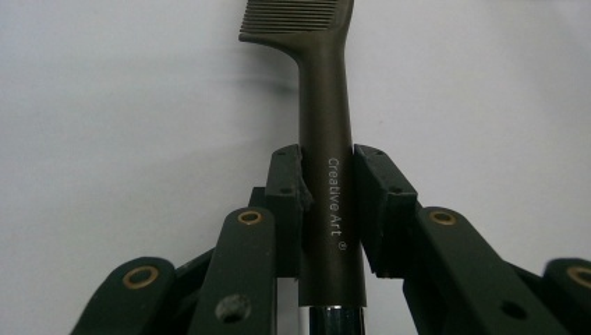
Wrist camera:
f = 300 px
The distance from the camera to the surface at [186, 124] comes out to 13.1 cm.
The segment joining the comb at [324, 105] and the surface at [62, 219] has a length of 9.9 cm.
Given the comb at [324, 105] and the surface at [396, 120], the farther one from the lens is the surface at [396, 120].
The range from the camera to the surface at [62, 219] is 10.5 cm.
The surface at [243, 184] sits 12.7 cm from the camera.
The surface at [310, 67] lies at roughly 11.1 cm from the camera.
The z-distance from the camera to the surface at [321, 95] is 10.2 cm.
